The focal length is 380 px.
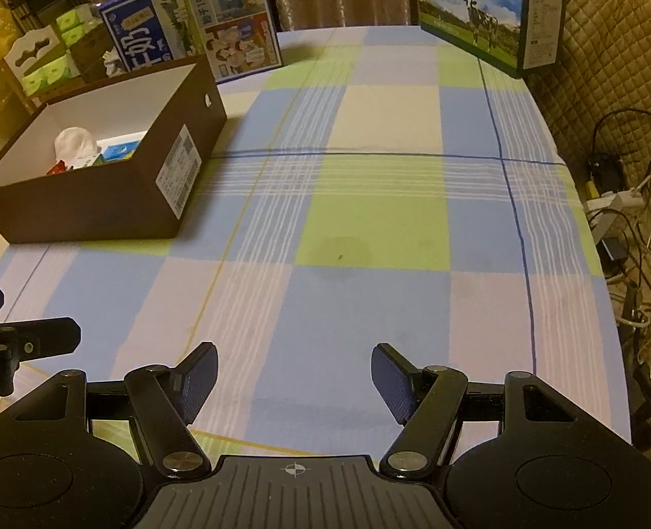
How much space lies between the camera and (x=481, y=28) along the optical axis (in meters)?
0.53

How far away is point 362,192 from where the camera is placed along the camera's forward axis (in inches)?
16.56

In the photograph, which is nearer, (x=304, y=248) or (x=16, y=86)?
(x=304, y=248)

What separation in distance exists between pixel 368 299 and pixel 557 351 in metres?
0.18

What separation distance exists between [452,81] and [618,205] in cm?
41.0

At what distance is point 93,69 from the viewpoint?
1113 millimetres

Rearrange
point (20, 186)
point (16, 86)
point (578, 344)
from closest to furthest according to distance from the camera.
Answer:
point (578, 344) → point (20, 186) → point (16, 86)

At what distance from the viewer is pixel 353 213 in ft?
1.32

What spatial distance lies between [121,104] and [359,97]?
387mm

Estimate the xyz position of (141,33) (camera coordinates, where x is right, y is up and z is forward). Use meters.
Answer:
(-0.306, 0.395, 0.511)

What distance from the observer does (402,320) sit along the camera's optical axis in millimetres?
319

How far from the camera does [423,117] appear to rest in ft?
1.62

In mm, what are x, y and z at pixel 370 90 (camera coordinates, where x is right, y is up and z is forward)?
(74, 268, 550)

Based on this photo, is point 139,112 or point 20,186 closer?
point 20,186

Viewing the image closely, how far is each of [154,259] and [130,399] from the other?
359 mm

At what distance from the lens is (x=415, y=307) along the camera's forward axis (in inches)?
12.77

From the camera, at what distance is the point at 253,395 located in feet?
0.96

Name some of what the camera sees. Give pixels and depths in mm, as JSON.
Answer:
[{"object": "brown cardboard box", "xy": [132, 207], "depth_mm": 376}, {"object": "white cloth", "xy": [74, 143], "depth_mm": 529}, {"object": "blue milk carton box", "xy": [198, 22], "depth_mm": 529}]
